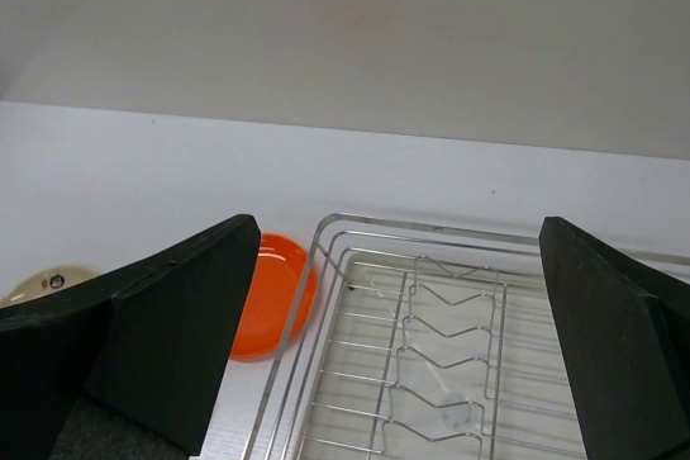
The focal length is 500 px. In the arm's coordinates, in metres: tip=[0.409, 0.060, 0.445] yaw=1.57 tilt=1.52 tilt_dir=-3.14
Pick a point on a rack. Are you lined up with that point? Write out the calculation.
Rack: pixel (426, 364)
Going straight down, the gripper lands at: (438, 442)
Error right in the picture ≈ -0.011 m
Error up in the picture ≈ 0.073 m
Picture right, in the arm's axes = (cos(yaw), sin(yaw)) = (cos(1.57), sin(1.57)) = (0.001, 1.000)
Picture up, in the arm's axes = (-sin(yaw), cos(yaw)) = (-1.000, 0.001)
Move = error right × picture right + error up × picture up = -0.011 × (0.001, 1.000) + 0.073 × (-1.000, 0.001) = (-0.073, -0.011) m
New position = tip + move = (0.409, 0.060) + (-0.073, -0.011) = (0.336, 0.049) m
Length of the move = √((-0.073)² + (-0.011)²) = 0.074 m
Lined up (within 0.02 m)? 0.074 ≥ 0.02, so no
